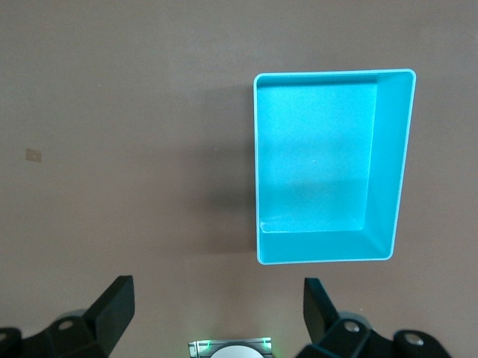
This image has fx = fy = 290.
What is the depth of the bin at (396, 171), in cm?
49.6
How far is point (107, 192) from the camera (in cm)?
57.7
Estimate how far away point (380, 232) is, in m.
0.536
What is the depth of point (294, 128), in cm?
54.2
